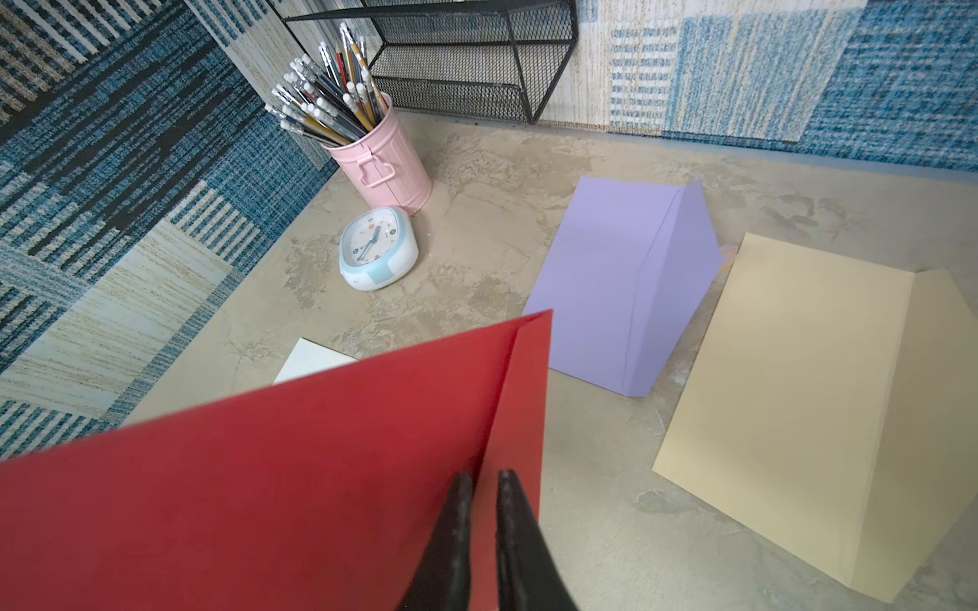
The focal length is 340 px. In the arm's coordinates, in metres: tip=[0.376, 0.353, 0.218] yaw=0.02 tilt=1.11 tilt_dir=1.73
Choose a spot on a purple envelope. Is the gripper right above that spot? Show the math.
Purple envelope: pixel (633, 261)
Going straight down, the gripper lands at: (492, 503)
Offset right in the image ≈ 0.101 m
Offset up in the image ≈ 0.215 m
Image right, in the arm's axes = (cos(yaw), sin(yaw)) = (cos(0.02), sin(0.02)) = (1.000, 0.020)
Image up, in the arm's axes = (-sin(yaw), cos(yaw)) = (-0.020, 1.000)
Move = offset right × image right + offset up × image up = 0.101 × (1.000, 0.020) + 0.215 × (-0.020, 1.000) = (0.097, 0.217) m
Target = tip + move = (0.376, 0.353) + (0.097, 0.217) = (0.473, 0.570) m
Distance to move = √(0.097² + 0.217²) = 0.238 m
Lined up (within 0.02 m)? 0.238 ≥ 0.02, so no
